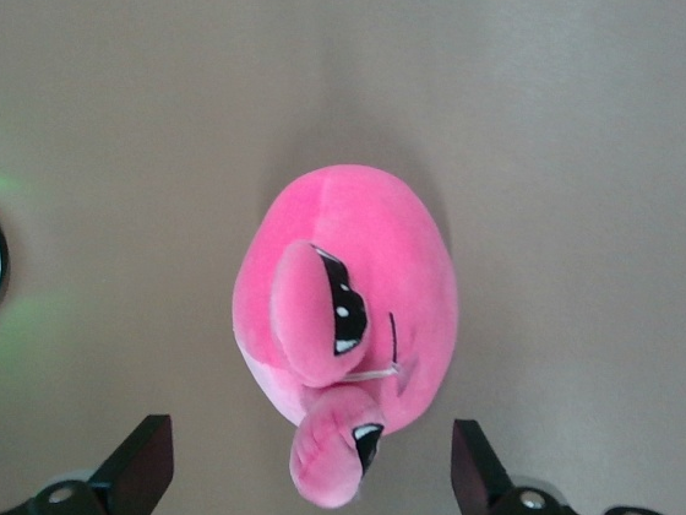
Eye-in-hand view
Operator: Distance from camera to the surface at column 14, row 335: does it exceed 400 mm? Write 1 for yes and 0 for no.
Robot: 1
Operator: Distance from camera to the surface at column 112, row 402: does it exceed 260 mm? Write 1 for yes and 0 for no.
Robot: 1
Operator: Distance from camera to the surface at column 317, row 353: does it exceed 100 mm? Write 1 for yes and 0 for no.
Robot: 1
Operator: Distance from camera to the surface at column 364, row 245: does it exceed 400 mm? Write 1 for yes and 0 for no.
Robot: 0
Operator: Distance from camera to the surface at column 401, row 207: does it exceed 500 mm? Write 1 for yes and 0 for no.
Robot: 0
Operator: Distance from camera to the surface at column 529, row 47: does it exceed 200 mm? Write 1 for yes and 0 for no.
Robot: 1
